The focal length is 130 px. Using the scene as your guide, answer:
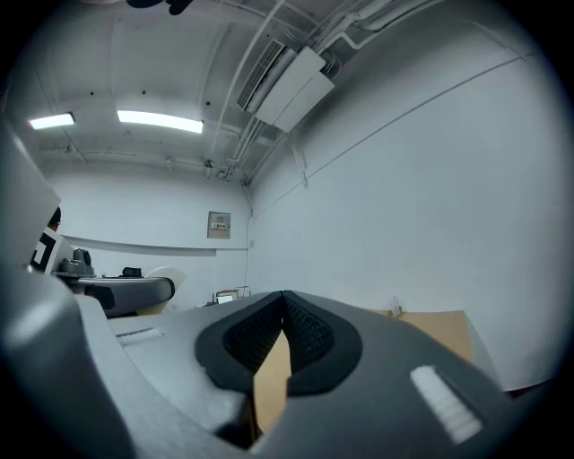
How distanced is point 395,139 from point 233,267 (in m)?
2.66

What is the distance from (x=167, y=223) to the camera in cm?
176.7

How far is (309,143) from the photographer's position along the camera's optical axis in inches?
56.11

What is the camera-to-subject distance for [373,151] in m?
0.85

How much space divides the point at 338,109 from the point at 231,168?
185.4 cm

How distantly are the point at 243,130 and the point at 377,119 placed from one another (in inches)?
63.21

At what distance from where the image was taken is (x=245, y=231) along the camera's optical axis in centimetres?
247.0

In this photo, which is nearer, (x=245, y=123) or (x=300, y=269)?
(x=300, y=269)

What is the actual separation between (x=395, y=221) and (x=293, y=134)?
170.3 cm

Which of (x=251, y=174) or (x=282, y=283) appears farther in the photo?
(x=251, y=174)

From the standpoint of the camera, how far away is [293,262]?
1518mm

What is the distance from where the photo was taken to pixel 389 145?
2.445 feet

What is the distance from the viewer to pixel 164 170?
5.956ft

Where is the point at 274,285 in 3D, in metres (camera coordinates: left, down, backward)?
(0.161, 0.810, -1.790)

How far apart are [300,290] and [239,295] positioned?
4.241 ft

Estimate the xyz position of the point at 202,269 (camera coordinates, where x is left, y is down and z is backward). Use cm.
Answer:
(140.1, 70.7, -200.1)

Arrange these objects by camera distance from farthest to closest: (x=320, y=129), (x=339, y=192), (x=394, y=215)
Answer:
(x=320, y=129)
(x=339, y=192)
(x=394, y=215)

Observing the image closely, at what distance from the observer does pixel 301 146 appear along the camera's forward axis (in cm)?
154.1

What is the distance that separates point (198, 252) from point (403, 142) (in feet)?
9.23

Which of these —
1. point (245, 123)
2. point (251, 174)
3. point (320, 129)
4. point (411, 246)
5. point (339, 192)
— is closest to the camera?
point (411, 246)

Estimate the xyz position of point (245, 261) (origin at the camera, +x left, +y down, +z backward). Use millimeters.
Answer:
(755, 630, -2394)

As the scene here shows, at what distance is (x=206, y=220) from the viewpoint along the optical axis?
2133mm

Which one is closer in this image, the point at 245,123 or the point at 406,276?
the point at 406,276
